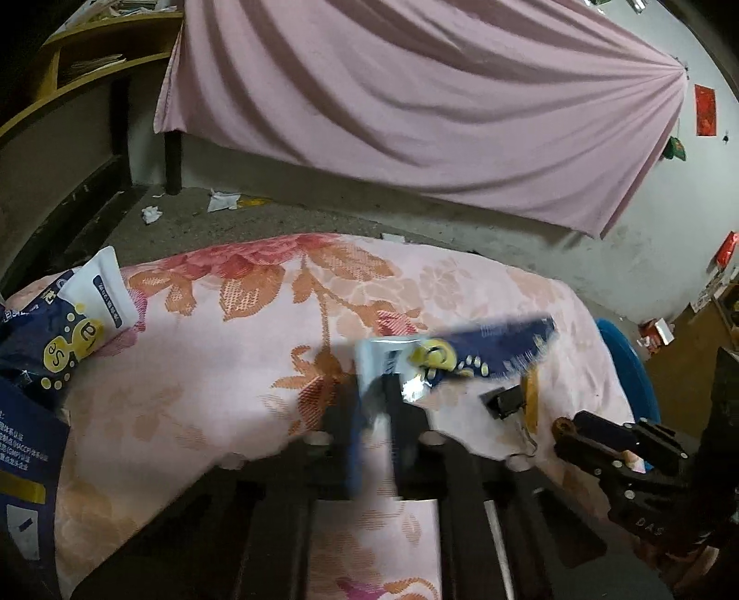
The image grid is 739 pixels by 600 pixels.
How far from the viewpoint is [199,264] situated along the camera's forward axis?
141 millimetres

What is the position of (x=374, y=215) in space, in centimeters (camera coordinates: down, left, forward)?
(-37.4, -1.4, 106.2)

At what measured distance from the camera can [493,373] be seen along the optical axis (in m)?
0.144

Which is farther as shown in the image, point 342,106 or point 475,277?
point 342,106

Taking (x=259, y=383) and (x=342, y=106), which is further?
(x=342, y=106)

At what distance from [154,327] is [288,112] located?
2.534 ft

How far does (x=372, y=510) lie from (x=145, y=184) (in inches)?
52.40

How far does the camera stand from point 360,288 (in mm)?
160

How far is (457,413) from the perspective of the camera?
0.456ft

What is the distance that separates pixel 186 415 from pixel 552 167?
113.8 centimetres

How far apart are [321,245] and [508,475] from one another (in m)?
0.159

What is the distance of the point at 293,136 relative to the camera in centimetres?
68.3

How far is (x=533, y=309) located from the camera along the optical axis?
0.209 metres

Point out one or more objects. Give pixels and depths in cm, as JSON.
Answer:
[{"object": "long blue-and-white wrapper", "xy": [490, 346], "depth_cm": 15.0}, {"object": "pink floral tablecloth", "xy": [222, 369], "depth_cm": 10.7}]

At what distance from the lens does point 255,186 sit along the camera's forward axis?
925 mm

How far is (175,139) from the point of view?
0.679m

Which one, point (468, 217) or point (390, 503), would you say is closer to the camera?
point (390, 503)

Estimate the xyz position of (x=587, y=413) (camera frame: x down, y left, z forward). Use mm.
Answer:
(73, -155, 150)
